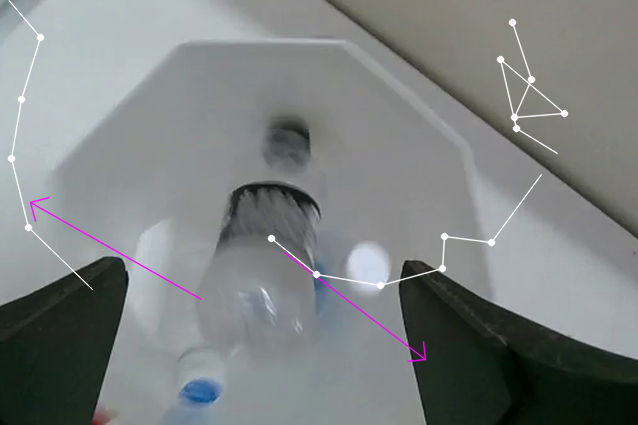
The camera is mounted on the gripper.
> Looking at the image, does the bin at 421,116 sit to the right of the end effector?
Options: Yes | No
Yes
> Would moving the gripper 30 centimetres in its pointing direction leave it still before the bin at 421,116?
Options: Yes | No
No
